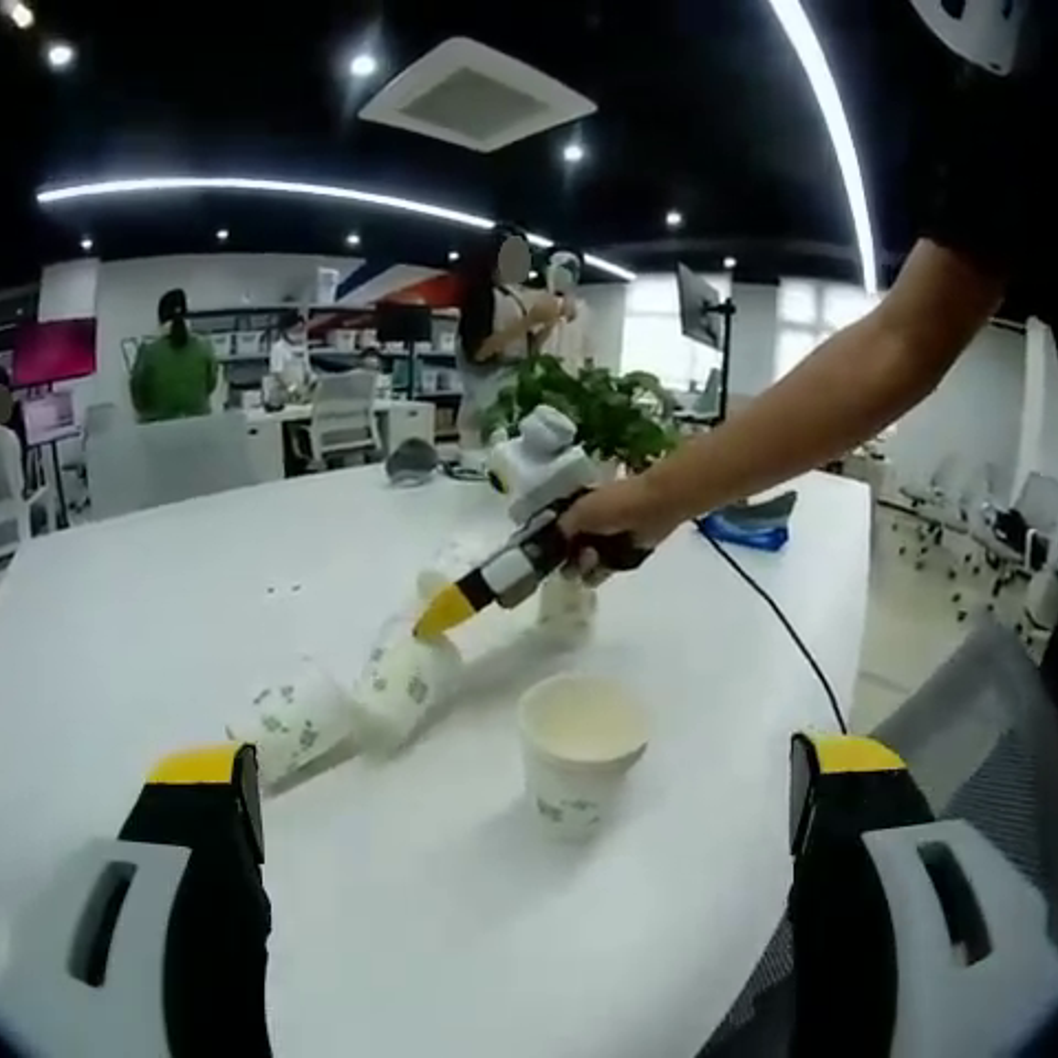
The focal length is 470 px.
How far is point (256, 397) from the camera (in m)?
4.34
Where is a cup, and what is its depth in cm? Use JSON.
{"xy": [583, 726], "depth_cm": 23.9}
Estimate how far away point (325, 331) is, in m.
4.89
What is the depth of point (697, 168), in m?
2.86
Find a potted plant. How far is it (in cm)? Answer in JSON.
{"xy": [622, 413], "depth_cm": 81.7}
